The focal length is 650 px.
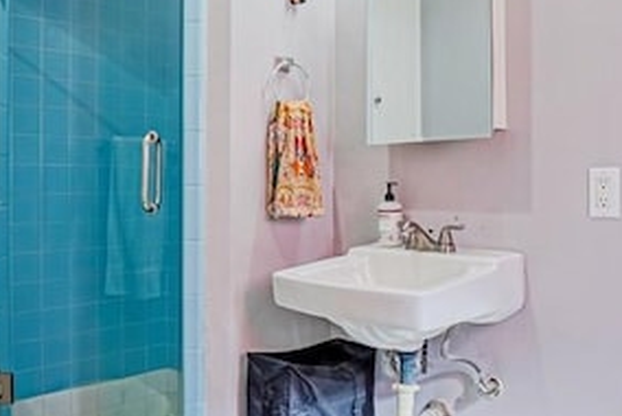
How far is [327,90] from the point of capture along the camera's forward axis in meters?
2.15

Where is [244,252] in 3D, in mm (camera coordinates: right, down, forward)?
(-196, 132, 1942)

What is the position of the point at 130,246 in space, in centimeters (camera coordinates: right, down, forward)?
(-69, 14, 252)

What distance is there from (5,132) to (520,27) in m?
1.58

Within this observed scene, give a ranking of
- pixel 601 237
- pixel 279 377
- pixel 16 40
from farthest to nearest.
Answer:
pixel 16 40 → pixel 279 377 → pixel 601 237

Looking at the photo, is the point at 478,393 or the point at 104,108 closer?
the point at 478,393

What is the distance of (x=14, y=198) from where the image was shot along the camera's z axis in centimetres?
226

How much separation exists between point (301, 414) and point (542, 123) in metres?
1.02

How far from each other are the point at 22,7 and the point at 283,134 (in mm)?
1052

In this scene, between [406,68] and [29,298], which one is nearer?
[406,68]

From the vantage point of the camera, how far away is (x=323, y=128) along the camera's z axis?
2142 millimetres

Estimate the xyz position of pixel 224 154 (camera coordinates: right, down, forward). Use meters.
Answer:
(-0.25, -0.16, 1.90)

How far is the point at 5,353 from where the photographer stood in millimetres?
2111

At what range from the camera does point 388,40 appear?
198 centimetres

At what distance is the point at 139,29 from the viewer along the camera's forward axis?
99.2 inches

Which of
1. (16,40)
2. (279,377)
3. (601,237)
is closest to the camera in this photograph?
(601,237)

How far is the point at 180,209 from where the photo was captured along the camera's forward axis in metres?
2.05

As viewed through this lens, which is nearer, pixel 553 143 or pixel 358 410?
pixel 553 143

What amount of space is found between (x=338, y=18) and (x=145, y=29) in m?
0.80

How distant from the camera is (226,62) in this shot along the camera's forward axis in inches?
74.6

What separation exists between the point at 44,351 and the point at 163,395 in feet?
1.73

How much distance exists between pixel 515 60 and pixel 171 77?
1163 mm

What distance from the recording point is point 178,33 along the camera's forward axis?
217cm
